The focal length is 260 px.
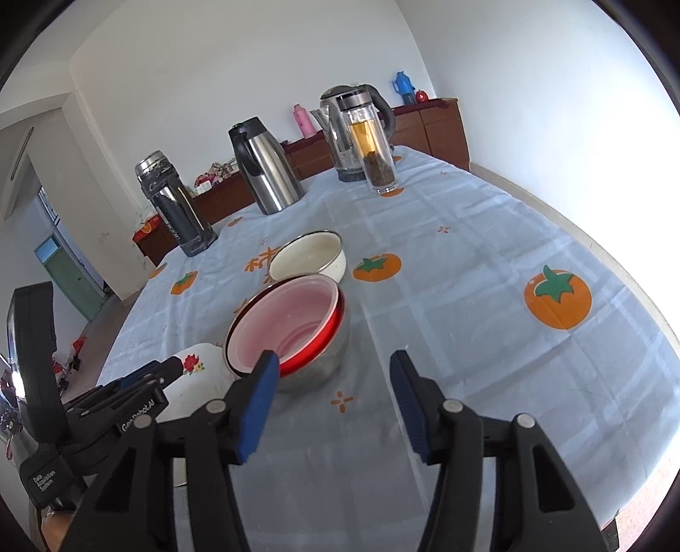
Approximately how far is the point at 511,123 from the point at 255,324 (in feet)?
6.75

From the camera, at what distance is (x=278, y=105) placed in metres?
2.03

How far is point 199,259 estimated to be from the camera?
25.33 inches

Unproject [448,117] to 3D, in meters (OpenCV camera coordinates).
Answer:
(1.062, -1.590, 1.823)

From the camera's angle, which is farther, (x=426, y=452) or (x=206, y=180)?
(x=206, y=180)

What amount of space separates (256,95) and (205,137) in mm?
683

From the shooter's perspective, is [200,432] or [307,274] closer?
[200,432]

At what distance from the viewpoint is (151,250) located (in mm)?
2393

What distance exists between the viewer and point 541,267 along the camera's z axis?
0.22 metres

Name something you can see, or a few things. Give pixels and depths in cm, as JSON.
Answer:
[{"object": "plate", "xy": [200, 370], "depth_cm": 27.3}, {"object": "red bowl", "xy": [293, 323], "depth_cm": 27.6}, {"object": "steel bowl", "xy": [327, 361], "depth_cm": 20.7}, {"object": "enamel bowl", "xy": [310, 255], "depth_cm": 37.9}]

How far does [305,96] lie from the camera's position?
2.00m

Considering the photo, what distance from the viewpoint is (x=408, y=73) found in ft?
6.08

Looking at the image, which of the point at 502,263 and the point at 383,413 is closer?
the point at 383,413

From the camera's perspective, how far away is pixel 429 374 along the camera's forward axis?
0.668 ft

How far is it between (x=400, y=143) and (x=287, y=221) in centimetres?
198.8

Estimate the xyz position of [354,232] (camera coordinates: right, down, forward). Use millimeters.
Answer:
(35, -96, 419)

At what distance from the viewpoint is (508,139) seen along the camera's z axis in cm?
136.9

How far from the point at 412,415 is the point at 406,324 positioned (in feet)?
0.58
